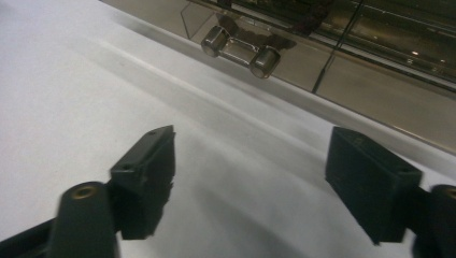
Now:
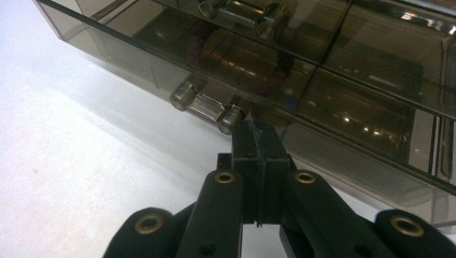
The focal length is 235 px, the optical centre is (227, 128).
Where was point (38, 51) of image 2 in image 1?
out of view
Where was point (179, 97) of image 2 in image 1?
moved
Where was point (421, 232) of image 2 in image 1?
on the gripper
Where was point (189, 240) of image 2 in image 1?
on the gripper
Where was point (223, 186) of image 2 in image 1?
on the gripper
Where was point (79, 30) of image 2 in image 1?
out of view
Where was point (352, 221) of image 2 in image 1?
on the gripper
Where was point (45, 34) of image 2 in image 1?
out of view
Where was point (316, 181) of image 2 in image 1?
on the gripper
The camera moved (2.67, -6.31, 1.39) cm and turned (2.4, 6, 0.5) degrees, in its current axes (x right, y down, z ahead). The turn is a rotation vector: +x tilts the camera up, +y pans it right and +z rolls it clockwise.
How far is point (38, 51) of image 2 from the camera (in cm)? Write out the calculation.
In image 1: out of view, so can't triangulate
Estimated depth ≈ 19.2 cm
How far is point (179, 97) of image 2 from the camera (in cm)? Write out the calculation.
In image 1: it moved, so can't triangulate
Estimated depth ≈ 9.6 cm
